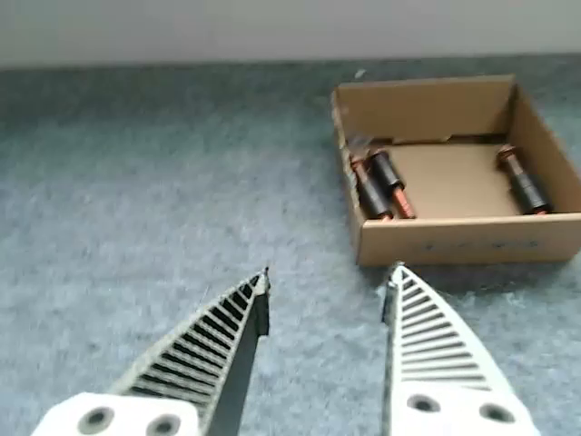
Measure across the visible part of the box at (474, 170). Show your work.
Actual size: about 15.8 cm
Opposite edges: (345, 177), (573, 166)
Apparent size = sqrt((573 - 345)^2 + (177 - 166)^2) = 228 px
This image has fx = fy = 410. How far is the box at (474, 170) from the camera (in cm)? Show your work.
Distance from the camera = focal length * actual size / apparent size = 410 * 15.8 / 228 = 28.4 cm
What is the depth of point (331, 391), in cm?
23.7
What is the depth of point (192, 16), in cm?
43.8
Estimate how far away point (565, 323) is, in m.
0.258
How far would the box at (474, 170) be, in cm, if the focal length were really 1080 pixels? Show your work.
Distance from the camera = focal length * actual size / apparent size = 1080 * 15.8 / 228 = 74.8 cm
